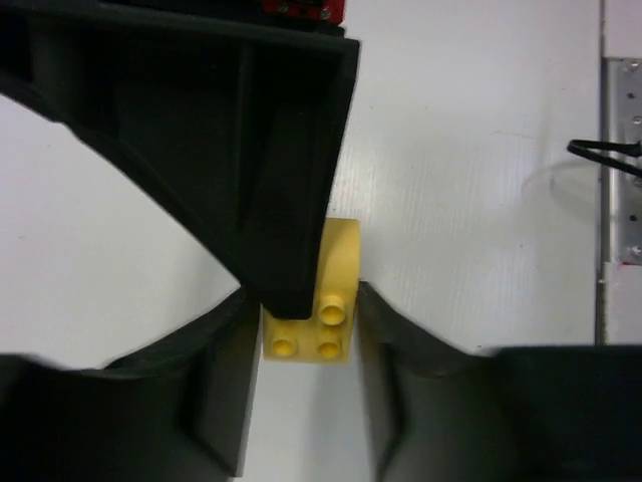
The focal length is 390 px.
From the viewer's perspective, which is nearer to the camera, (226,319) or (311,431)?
(226,319)

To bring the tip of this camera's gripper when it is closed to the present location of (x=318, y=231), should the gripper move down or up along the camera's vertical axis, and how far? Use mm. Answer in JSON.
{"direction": "up", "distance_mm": 21}

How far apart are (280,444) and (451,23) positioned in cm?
44.0

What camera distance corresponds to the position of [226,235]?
10.4 centimetres

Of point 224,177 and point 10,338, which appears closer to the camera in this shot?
point 224,177

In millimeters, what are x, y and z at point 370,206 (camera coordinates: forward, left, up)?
(371, -43, 33)

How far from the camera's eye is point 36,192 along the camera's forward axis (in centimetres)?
40.4

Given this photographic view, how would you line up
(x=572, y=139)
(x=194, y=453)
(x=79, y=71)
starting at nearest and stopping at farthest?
(x=79, y=71)
(x=194, y=453)
(x=572, y=139)

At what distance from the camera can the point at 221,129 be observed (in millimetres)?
92

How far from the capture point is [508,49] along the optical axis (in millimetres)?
394

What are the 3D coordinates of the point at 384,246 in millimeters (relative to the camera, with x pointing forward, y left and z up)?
(362, -55, -5)

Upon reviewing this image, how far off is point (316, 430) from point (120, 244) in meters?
0.254

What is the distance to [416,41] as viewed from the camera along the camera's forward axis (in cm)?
40.4

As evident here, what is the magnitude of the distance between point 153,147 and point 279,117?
1.19 inches

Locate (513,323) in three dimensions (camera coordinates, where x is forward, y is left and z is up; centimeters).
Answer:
(33.8, -16.3, -7.1)

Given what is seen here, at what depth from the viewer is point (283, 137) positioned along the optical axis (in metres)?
0.095

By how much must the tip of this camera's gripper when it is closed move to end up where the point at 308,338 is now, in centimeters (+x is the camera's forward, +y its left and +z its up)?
(0.6, 0.0, -2.0)

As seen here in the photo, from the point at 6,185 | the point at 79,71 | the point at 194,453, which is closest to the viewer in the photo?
the point at 79,71

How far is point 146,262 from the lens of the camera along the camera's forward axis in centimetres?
37.7

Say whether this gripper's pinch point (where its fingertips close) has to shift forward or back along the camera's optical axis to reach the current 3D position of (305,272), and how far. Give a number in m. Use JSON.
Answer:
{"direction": "back", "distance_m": 0.037}

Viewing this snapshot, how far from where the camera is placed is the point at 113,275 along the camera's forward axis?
0.377 m

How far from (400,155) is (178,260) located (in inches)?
9.31

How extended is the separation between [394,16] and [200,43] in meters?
0.397

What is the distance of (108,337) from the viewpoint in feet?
1.197

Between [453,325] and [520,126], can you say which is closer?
[453,325]

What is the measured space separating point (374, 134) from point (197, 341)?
1.059 ft

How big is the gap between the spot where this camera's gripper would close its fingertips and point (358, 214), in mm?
228
